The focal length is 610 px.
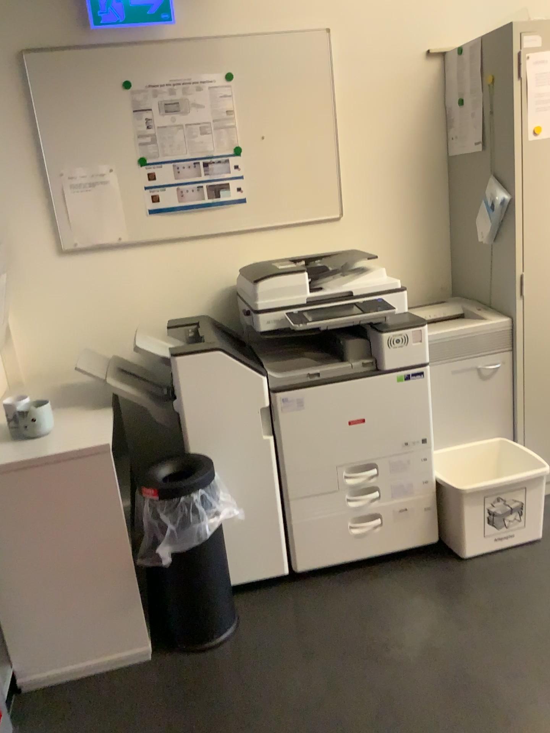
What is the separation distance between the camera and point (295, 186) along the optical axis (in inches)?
103

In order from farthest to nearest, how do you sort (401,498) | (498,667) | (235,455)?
(401,498), (235,455), (498,667)

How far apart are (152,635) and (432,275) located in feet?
6.30

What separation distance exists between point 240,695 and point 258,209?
5.95 ft

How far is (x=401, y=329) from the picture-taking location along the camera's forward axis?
2.17m

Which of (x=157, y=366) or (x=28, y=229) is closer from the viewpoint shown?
(x=157, y=366)

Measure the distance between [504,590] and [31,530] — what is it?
62.3 inches

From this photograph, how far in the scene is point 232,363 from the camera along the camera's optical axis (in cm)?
204

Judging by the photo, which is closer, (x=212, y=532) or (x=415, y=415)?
(x=212, y=532)

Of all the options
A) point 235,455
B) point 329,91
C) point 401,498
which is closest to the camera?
point 235,455

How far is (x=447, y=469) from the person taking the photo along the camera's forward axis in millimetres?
2494

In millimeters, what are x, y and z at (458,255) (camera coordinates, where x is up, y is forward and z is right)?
(472, 2775, 841)

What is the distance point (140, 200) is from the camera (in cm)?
247

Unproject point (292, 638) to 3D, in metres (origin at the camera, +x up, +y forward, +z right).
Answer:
(-0.92, 2.00, 0.06)

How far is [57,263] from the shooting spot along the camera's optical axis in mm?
2469

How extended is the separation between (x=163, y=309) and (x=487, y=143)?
4.87ft

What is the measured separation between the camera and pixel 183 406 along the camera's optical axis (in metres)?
2.03

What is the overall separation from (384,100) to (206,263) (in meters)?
1.04

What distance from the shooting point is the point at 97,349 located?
2580 millimetres

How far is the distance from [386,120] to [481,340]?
1.04 metres

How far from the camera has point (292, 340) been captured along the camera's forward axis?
7.82 feet

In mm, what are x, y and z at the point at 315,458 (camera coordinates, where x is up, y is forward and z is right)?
(-354, 2162, 147)

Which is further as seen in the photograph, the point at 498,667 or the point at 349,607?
the point at 349,607
